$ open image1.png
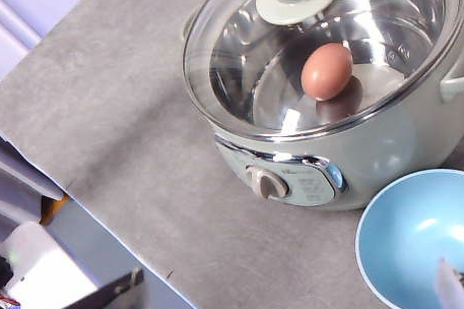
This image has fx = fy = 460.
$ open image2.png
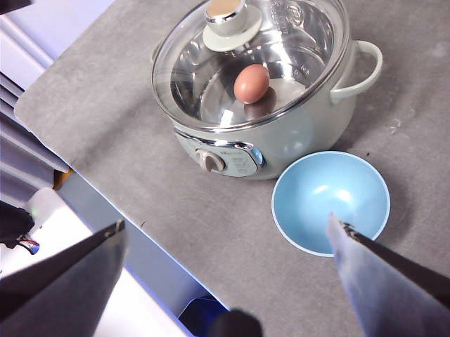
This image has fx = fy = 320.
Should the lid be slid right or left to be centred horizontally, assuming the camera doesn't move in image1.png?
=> Left.
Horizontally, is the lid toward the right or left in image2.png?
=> Right.
